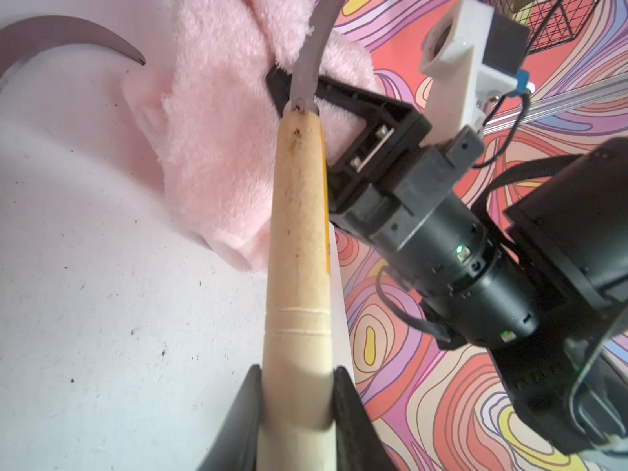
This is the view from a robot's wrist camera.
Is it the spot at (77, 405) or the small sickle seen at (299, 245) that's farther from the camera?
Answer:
The spot at (77, 405) is farther.
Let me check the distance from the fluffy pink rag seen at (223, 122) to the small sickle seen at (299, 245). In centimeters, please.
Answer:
Best guess: 9.0 cm.
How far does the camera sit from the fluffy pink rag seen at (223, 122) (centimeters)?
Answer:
13.9 cm from the camera.
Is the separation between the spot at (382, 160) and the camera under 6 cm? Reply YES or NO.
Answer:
NO
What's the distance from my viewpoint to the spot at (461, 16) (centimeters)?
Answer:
It's 15.2 cm away.
